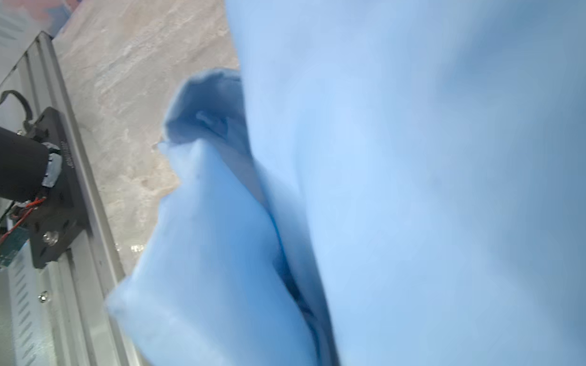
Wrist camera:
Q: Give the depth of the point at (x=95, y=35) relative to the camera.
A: 17.5in
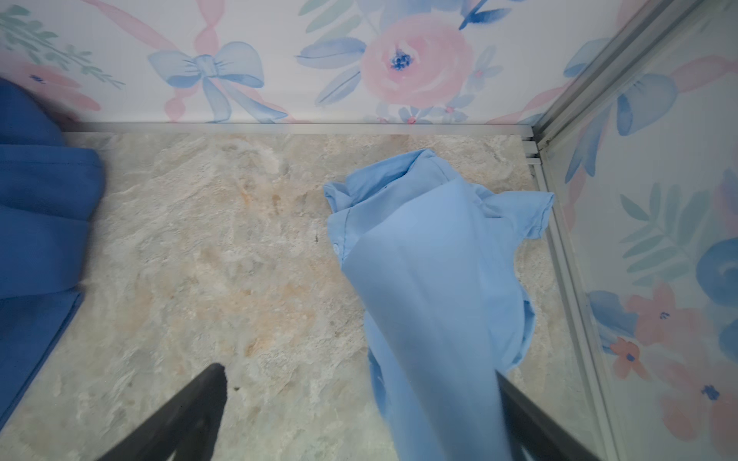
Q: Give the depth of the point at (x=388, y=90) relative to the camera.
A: 14.6in
